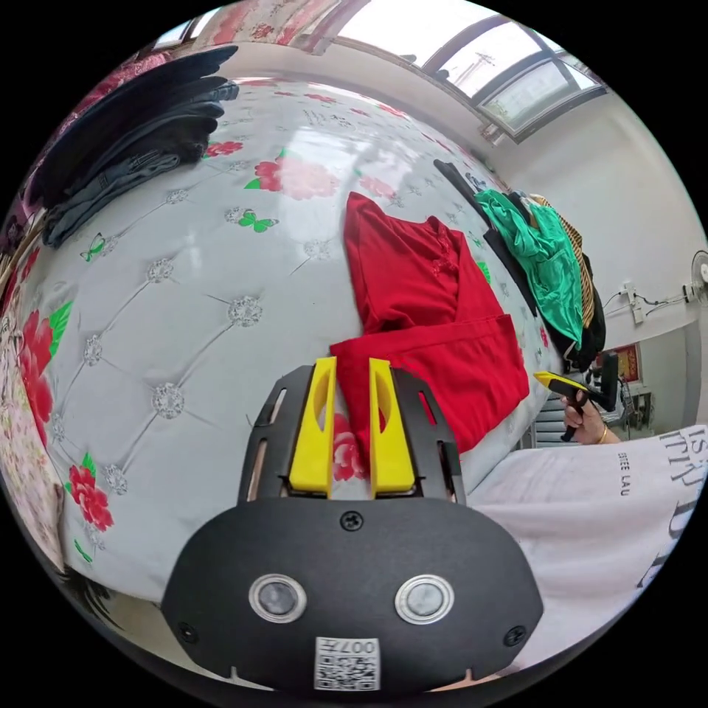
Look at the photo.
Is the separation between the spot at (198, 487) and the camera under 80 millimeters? No
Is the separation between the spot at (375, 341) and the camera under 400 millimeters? Yes
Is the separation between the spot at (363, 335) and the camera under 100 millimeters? No
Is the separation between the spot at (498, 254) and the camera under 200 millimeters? No
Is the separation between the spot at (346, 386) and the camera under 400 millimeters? Yes
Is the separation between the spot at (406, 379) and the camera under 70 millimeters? No
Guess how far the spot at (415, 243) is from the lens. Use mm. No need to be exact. 263
